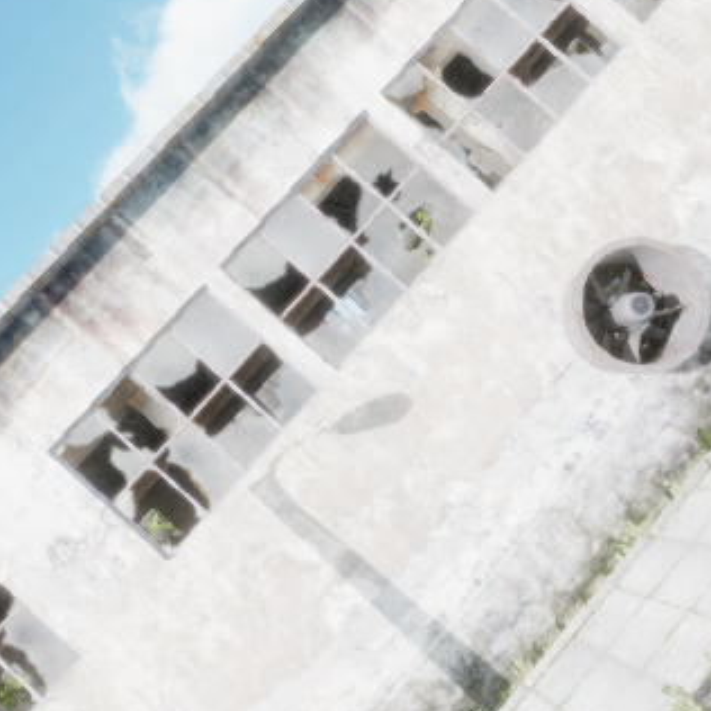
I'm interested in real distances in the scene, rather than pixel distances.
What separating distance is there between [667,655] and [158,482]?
76.6 ft

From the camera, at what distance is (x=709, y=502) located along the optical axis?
1081cm

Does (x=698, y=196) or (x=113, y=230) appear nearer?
(x=113, y=230)

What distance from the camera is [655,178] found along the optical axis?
13108 millimetres

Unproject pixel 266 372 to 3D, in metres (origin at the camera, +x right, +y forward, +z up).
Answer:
(-3.81, 30.11, -0.79)

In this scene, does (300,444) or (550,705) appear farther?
(300,444)

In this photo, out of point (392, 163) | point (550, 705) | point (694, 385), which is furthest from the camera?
point (392, 163)

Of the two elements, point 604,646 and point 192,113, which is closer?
point 604,646

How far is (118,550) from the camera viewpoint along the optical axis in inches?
433

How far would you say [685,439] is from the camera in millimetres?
12371

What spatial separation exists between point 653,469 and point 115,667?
366 inches

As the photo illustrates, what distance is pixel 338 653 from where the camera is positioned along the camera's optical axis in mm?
11108

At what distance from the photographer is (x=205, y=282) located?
1190cm

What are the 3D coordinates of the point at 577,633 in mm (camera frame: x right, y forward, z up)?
(3342, 10909, -4253)

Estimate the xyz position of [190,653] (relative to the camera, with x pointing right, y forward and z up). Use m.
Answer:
(-2.62, 10.84, -4.72)

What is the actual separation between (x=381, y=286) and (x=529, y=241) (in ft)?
51.4

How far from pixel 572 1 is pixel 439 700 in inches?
482

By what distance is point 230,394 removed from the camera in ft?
87.9

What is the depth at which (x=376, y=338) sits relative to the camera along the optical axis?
39.6 ft

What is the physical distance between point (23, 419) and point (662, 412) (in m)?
10.5

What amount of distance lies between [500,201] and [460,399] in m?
3.47

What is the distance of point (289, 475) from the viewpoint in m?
11.5

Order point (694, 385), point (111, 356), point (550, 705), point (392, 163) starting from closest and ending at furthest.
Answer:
point (550, 705) < point (111, 356) < point (694, 385) < point (392, 163)
